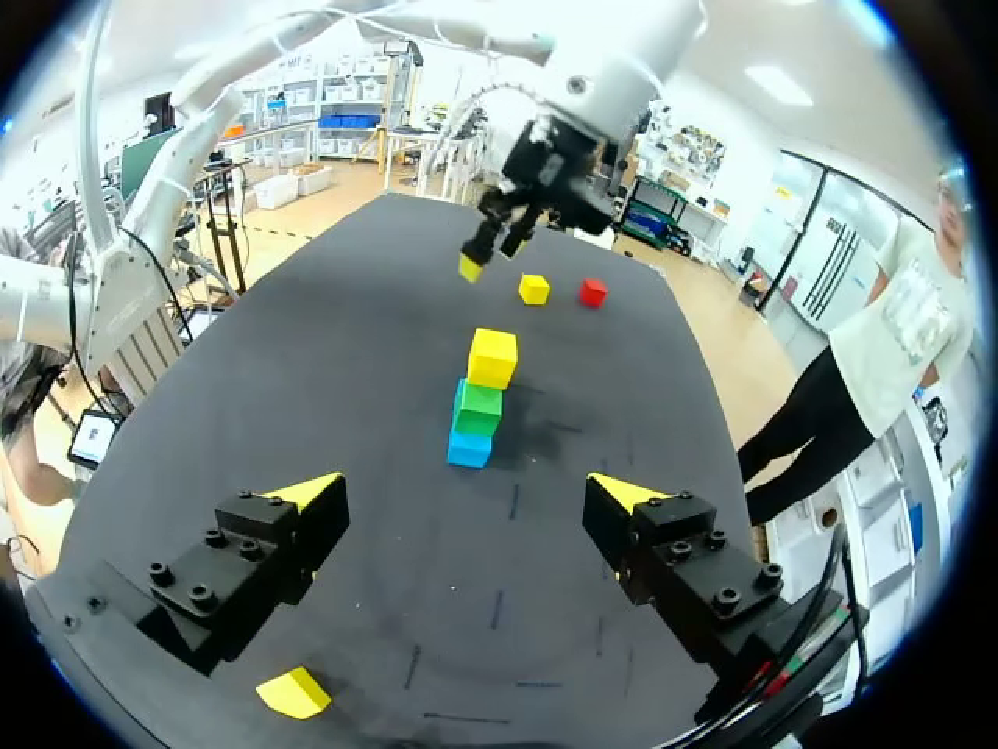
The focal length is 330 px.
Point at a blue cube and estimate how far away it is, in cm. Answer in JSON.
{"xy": [470, 451], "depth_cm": 24.5}
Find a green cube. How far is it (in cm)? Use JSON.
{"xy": [476, 404], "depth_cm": 23.3}
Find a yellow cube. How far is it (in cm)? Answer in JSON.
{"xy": [493, 347], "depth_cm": 23.3}
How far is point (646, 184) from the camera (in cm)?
298.4
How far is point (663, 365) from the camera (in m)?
0.409
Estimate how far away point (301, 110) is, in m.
2.885
